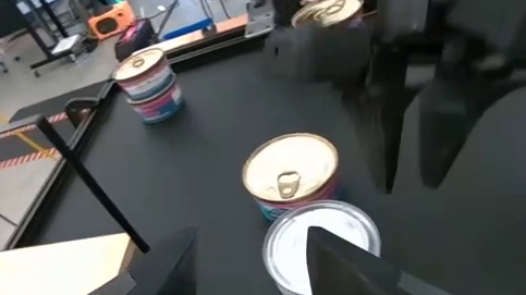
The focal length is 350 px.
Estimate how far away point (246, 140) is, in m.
0.444
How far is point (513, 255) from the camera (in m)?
0.243
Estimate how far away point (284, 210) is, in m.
0.306
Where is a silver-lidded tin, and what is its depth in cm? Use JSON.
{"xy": [338, 216], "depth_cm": 27.7}
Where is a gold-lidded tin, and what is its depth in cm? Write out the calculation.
Position in the image: (289, 170)
Edges: (246, 189), (338, 155)
Size in the image = sqrt((338 - 246)**2 + (189 - 155)**2) = 98 px
Actual size ~ 8.6 cm
Distance from the camera = focal length * actual size / size in the image = 350 * 8.6 / 98 = 30.7 cm
